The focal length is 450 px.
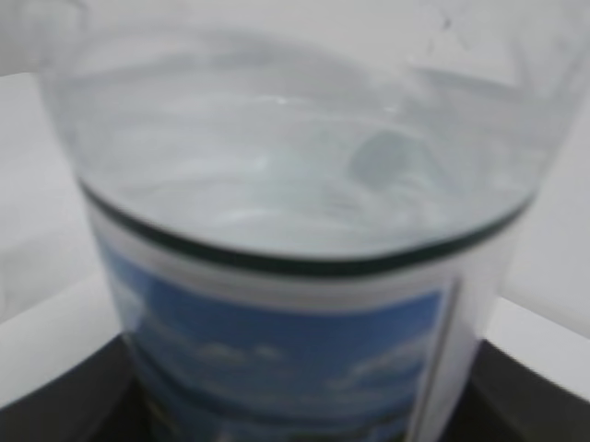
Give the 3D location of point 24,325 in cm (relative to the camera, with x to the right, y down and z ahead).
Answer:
(-21.6, 9.6, 36.1)

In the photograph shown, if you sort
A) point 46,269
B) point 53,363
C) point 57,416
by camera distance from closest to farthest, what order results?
point 57,416 → point 53,363 → point 46,269

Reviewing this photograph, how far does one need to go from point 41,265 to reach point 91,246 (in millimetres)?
47

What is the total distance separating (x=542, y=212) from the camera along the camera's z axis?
0.39 m

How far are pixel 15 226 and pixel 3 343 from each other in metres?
0.17

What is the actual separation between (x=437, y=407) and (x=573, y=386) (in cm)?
34.0

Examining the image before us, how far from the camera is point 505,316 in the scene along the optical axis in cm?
41.0

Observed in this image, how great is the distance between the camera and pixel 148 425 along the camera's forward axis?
0.258ft

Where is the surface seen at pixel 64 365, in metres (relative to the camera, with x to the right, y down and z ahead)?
(-0.169, 0.118, 0.333)

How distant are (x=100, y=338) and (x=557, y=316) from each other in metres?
0.40

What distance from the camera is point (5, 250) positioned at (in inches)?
17.35

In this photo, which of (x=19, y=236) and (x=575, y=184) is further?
(x=19, y=236)

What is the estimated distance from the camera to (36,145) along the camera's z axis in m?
0.63

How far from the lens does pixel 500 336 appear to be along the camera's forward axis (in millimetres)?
388

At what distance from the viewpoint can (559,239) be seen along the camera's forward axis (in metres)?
0.39

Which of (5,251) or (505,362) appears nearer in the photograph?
(505,362)

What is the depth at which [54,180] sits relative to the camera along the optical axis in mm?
560
